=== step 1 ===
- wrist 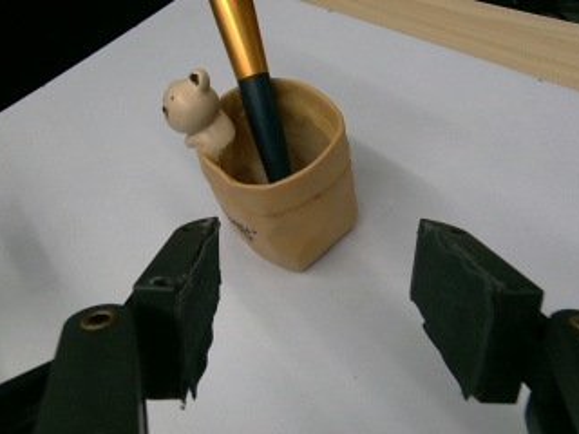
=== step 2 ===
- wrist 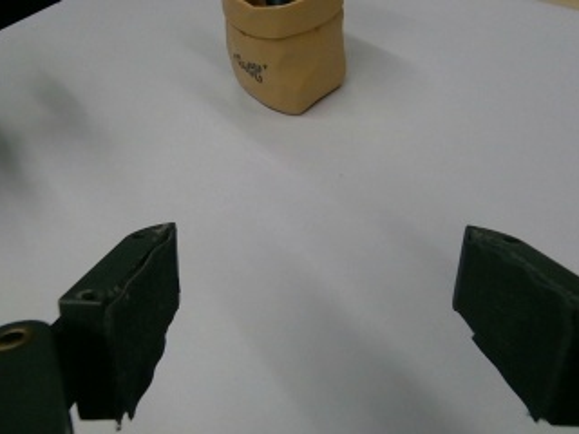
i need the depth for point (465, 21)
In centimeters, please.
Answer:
30.3
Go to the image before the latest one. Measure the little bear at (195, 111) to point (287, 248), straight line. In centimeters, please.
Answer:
7.9
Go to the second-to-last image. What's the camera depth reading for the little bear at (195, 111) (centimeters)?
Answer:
17.4
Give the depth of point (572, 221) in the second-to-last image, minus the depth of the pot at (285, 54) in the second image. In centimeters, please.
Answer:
-3.3
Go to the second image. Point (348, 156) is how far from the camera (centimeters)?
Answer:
24.2
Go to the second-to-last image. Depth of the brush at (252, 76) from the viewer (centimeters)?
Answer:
19.3
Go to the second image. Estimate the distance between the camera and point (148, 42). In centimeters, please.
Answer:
36.6
